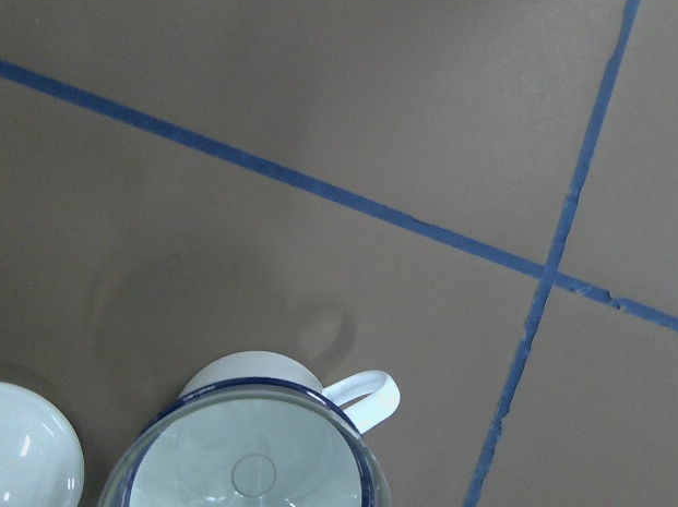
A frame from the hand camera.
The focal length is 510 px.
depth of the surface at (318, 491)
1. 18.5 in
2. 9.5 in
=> 2
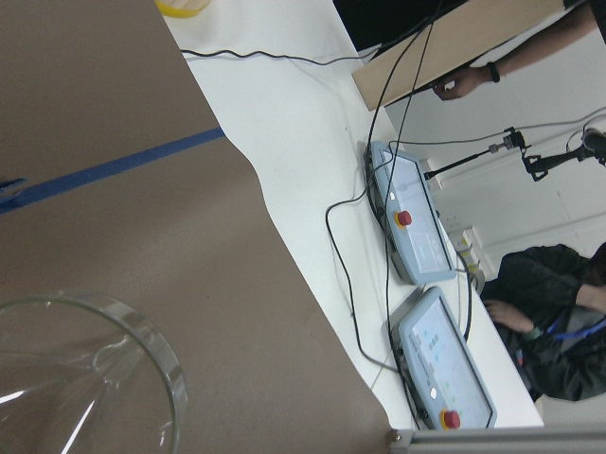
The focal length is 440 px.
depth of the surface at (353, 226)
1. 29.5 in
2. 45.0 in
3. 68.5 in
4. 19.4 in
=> 1
